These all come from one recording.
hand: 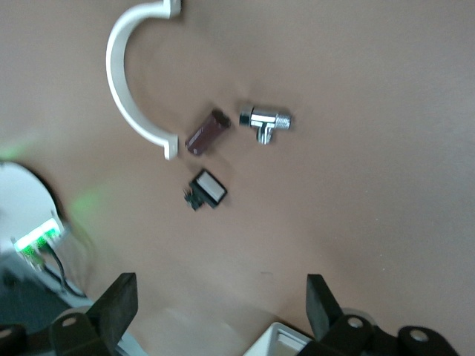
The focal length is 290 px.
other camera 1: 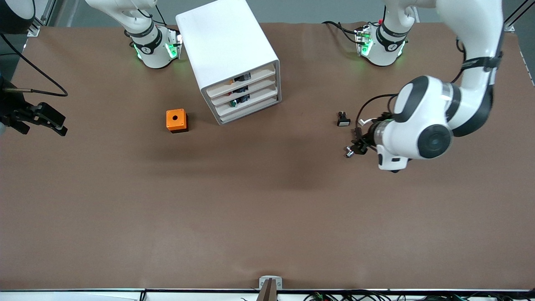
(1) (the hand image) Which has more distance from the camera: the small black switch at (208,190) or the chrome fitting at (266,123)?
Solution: the small black switch
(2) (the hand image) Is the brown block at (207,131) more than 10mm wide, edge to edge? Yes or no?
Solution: yes
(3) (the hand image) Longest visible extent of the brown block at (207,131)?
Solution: about 65mm
